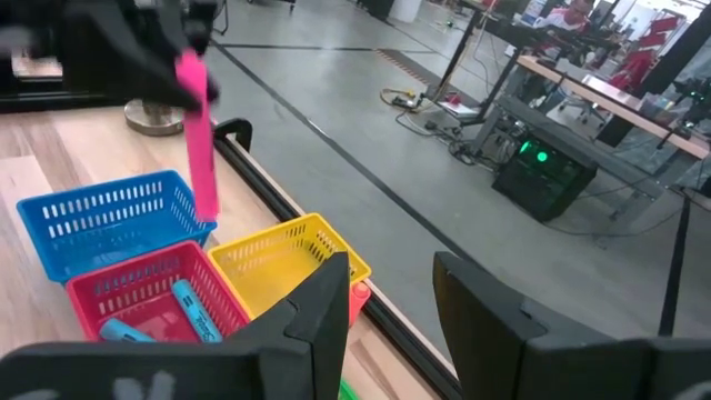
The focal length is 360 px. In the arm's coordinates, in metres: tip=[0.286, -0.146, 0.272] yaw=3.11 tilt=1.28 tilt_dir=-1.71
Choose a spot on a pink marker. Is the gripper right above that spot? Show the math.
Pink marker: pixel (197, 133)
Going straight down, the gripper lands: below the picture
Error right in the picture ~ -0.100 m
Error up in the picture ~ 0.141 m
Picture right, in the arm's axes = (cos(yaw), sin(yaw)) = (cos(3.11), sin(3.11)) = (-1.000, 0.032)
Picture up, in the arm's axes = (-sin(yaw), cos(yaw)) = (-0.032, -1.000)
Move = error right * picture right + error up * picture up = -0.100 * (-1.000, 0.032) + 0.141 * (-0.032, -1.000) = (0.095, -0.144) m
Target = tip + move = (0.286, -0.146) + (0.095, -0.144) = (0.381, -0.290) m
Distance to move = sqrt(0.095**2 + (-0.144)**2) = 0.173 m
Lined up (within 0.02 m)? 0.173 >= 0.02, so no
